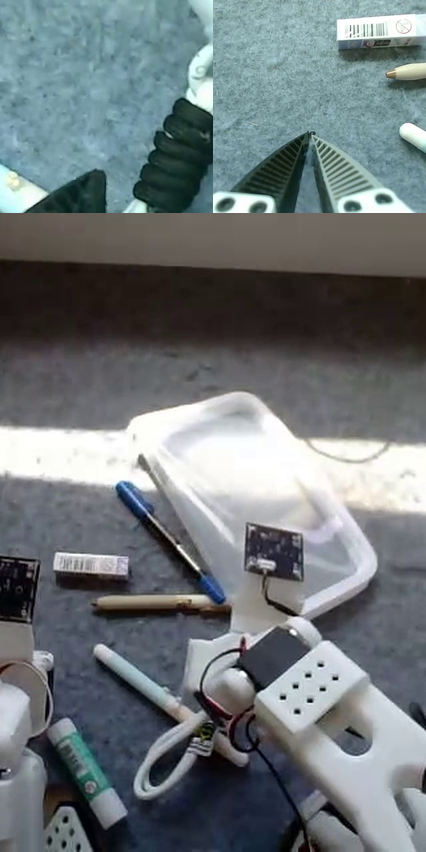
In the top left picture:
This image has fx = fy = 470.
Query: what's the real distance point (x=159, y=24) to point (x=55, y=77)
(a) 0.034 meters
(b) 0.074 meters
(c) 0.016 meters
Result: a
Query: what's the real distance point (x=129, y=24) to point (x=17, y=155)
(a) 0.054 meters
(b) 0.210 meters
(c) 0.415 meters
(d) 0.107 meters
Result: a
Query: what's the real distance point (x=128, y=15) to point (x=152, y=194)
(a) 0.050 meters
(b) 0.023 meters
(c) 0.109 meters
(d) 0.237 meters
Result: a
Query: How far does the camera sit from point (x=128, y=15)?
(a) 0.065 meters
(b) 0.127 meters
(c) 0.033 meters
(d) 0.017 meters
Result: b
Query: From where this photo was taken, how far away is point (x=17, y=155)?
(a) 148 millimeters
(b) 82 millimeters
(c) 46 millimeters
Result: a
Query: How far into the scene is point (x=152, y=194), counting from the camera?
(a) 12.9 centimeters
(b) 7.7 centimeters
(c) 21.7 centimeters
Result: a
